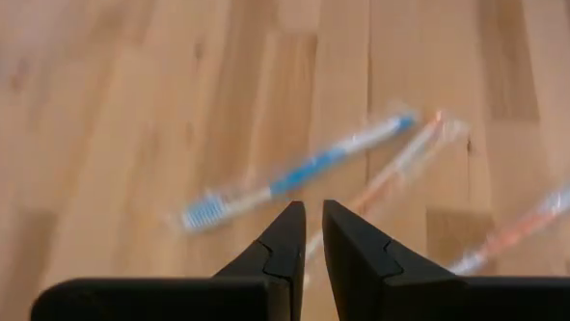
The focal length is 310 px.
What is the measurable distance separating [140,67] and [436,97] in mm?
250

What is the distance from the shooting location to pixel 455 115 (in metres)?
0.24

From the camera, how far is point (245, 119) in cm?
25.0

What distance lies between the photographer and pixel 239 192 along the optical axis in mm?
232

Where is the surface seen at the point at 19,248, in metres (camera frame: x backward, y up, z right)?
(-0.228, -0.064, -0.194)

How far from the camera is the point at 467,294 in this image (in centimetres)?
3.5

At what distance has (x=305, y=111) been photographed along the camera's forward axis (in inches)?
9.83

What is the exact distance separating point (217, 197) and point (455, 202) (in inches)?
6.79

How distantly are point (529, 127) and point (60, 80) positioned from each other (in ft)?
1.28

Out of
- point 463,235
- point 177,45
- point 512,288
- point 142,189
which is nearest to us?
point 512,288

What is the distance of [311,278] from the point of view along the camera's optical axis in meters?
0.21

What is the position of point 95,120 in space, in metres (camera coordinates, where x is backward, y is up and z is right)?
(-0.257, 0.033, -0.157)

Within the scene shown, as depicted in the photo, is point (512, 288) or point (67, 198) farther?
point (67, 198)

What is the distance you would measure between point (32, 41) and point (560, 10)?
0.47 m

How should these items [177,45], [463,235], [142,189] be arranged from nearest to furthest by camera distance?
[463,235] < [142,189] < [177,45]

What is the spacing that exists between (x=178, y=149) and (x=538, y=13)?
1.079 ft

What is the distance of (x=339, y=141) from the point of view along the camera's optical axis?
24.0 cm

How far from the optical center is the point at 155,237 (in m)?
0.23

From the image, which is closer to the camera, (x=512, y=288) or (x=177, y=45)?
(x=512, y=288)

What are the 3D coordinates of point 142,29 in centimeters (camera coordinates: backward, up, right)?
(-28.4, 12.0, -13.0)

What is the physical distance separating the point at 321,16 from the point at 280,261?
0.863 feet

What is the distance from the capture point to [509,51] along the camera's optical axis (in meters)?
0.26

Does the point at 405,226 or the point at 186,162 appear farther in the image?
the point at 186,162
